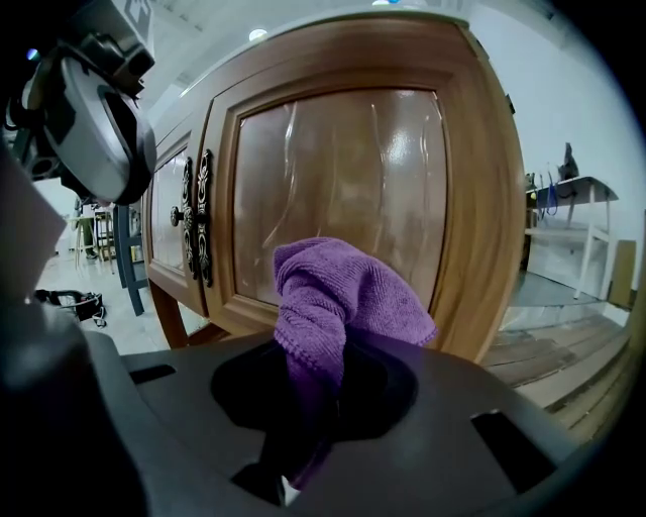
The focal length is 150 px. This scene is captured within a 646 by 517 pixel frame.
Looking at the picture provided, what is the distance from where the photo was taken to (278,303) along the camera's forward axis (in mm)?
127

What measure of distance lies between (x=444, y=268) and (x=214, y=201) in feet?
0.644

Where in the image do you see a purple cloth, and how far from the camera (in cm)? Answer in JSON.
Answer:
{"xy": [338, 298], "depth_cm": 8.6}

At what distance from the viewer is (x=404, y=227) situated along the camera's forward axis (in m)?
0.087

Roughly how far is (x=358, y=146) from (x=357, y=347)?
12.1 centimetres

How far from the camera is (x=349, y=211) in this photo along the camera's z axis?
0.097 m

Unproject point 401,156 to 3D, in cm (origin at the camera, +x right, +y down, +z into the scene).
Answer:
(5.1, -6.2, 7.9)

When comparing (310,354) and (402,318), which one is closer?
(310,354)

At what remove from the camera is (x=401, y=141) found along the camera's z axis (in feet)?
0.254

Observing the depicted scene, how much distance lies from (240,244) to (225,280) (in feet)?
0.140

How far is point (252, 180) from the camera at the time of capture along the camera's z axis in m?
0.116

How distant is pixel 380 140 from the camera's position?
3.22 inches

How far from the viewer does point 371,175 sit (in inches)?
3.46

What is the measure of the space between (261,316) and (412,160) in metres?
0.171

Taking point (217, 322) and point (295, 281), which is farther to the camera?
point (217, 322)

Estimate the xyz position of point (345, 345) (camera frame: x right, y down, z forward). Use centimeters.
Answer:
(1.4, 5.1, 7.6)

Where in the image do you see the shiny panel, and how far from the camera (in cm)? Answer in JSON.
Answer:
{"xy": [343, 151], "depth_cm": 9.1}

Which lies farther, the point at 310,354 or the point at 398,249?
the point at 398,249

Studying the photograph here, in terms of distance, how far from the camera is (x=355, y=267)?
9.5cm
